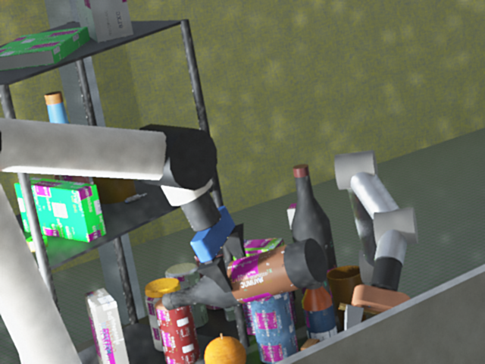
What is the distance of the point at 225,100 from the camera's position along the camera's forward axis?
586.0 cm

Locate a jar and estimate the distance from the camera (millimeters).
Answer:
(274, 328), 2524 millimeters

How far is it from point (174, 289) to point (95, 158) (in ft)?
1.877

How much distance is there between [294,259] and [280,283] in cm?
5.2

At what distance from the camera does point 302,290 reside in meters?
2.731

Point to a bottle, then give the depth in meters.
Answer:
[258,277], 2.326 meters

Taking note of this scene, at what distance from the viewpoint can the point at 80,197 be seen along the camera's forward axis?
2.367m

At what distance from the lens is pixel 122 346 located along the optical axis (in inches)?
99.60

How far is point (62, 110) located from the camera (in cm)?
248.4

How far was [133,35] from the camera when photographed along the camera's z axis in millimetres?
2422

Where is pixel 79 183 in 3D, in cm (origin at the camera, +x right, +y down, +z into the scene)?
(-28.0, 0.3, 240.9)

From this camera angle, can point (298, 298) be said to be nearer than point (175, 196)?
No

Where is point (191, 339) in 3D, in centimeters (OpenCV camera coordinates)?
(-9.5, 29.1, 259.6)

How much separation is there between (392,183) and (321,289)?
3428mm

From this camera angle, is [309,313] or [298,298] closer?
[309,313]

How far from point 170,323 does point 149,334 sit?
0.737ft

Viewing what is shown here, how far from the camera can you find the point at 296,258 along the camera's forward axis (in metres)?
2.293

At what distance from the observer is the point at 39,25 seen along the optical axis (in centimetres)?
541.4
